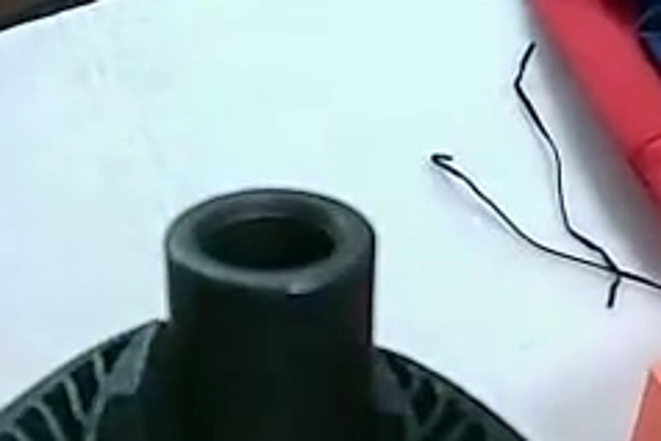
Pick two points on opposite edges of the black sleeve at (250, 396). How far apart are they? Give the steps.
Actual span ≈ 2.2 cm
Endpoints: (163, 394), (376, 401)
Apparent span = √((376 - 163)² + (401 - 394)²) = 213 px
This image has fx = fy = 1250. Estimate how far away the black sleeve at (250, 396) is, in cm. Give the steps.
Depth = focal length · actual span / apparent span = 1250 · 2.2 / 213 = 12.9 cm
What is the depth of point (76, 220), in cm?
39.8
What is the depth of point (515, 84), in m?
0.402
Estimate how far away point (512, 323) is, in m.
0.359
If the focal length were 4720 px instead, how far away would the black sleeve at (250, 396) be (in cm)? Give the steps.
Depth = focal length · actual span / apparent span = 4720 · 2.2 / 213 = 48.8 cm
